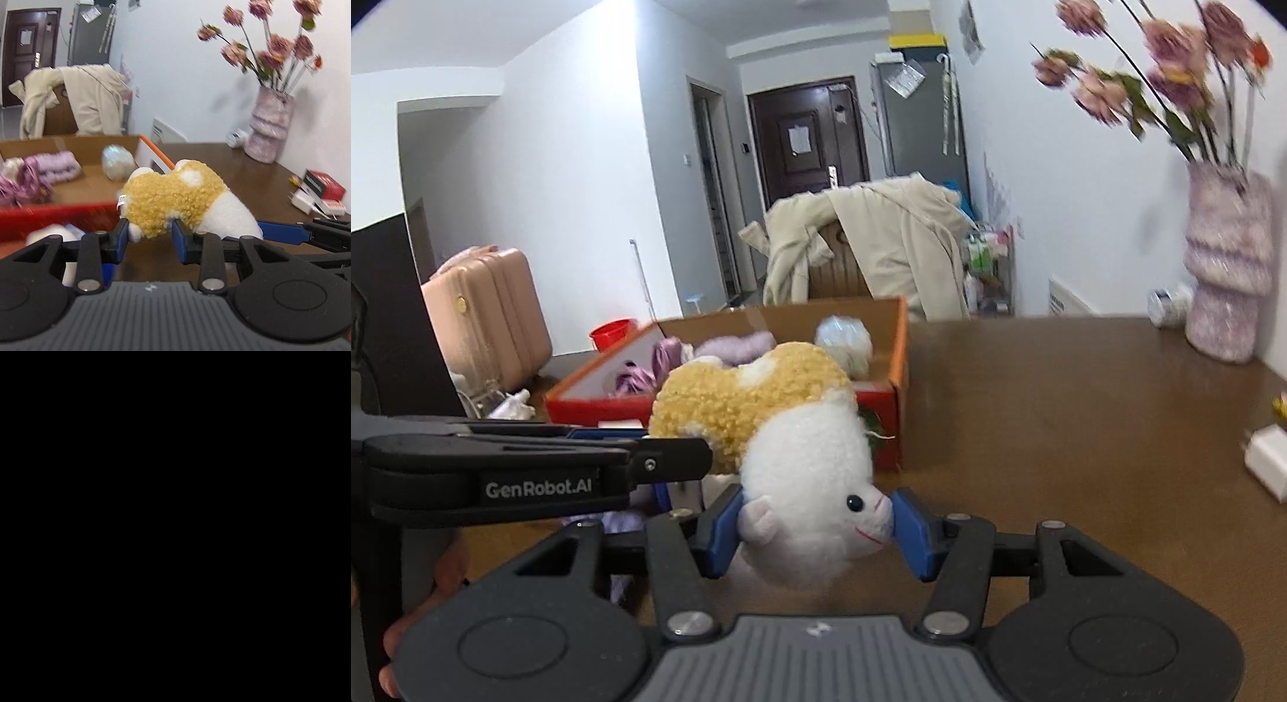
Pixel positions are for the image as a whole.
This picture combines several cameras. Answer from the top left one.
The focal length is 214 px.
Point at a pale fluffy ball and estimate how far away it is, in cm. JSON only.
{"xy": [117, 159], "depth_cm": 38.6}
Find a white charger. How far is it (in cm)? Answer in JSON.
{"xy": [303, 201], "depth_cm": 39.2}
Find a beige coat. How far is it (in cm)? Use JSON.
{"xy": [83, 101], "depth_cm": 92.1}
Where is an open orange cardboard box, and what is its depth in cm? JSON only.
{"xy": [39, 217], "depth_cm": 20.9}
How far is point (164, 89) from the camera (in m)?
1.335
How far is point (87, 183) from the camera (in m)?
0.383
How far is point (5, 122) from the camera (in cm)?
272.5
